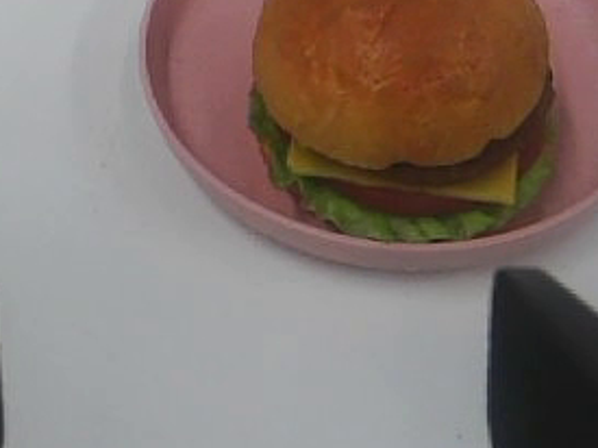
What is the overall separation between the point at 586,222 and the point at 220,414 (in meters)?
0.16

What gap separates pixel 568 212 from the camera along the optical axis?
390mm

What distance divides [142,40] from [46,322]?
0.392ft

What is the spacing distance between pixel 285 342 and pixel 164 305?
0.152 feet

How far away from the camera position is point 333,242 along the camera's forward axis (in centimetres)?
38.6

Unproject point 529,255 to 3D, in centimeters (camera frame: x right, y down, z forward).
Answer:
(8.6, 1.1, 42.0)

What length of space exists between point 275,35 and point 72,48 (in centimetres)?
13.8

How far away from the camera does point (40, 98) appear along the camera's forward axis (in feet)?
1.50

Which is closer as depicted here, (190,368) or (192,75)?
(190,368)

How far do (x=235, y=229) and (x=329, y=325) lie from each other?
0.173 ft

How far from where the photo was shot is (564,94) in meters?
0.45

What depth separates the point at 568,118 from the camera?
447mm

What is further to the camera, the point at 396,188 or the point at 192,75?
the point at 192,75

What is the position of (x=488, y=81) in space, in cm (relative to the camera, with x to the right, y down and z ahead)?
(6.1, -4.6, 35.3)

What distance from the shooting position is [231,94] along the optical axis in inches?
17.64

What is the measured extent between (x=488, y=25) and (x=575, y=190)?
92 mm

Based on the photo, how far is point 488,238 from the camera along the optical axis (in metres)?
0.39

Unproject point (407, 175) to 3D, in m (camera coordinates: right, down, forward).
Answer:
(0.037, -0.017, 0.375)

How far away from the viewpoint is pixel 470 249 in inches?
15.19

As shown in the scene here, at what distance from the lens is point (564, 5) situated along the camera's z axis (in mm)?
473
